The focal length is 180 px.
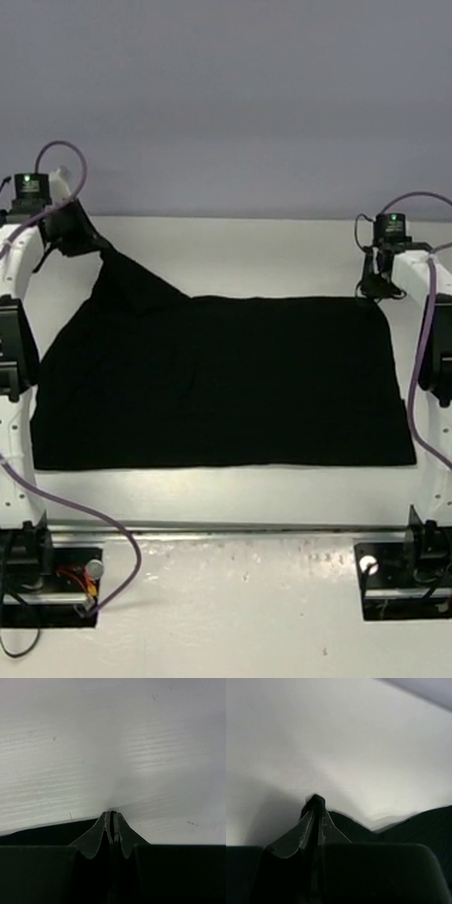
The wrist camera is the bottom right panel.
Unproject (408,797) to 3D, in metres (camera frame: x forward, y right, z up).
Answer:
(0.384, 0.140, -0.014)

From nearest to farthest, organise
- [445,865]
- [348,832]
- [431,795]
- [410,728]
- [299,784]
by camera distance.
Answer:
[299,784] → [348,832] → [410,728] → [431,795] → [445,865]

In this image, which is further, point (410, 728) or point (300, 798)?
point (410, 728)

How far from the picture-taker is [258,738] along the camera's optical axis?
193 millimetres

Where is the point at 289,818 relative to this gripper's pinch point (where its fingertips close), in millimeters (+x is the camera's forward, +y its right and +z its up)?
(85, -45, -17)

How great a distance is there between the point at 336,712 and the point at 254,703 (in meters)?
0.105

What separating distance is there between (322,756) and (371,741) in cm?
9.4

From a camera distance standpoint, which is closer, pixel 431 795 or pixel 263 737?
pixel 263 737

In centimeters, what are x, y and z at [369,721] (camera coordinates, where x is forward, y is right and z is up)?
(28.6, 4.6, 10.6)

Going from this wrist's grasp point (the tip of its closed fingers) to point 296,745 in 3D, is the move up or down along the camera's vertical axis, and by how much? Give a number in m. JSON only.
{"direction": "up", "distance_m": 0.075}

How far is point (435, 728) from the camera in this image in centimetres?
40.0

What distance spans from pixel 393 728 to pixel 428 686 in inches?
4.14

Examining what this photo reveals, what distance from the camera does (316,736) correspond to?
0.236 metres

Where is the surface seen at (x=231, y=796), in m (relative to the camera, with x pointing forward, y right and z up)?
(0.186, -0.115, -0.006)

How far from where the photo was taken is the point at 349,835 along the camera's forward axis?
29.0 centimetres

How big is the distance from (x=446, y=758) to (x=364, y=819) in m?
0.275

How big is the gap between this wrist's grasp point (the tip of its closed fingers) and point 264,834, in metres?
0.104

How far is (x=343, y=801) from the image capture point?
0.282 metres

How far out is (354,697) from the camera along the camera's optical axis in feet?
0.857

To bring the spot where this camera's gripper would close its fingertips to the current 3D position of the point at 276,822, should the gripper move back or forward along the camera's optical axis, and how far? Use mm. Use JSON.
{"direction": "forward", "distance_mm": 74}

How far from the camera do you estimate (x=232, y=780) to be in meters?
0.184

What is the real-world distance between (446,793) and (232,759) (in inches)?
19.03

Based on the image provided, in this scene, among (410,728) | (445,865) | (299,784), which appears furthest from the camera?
(445,865)

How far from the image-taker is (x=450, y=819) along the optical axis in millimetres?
516

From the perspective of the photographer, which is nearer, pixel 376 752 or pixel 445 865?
pixel 376 752

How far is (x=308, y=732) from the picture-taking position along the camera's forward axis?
22.8cm
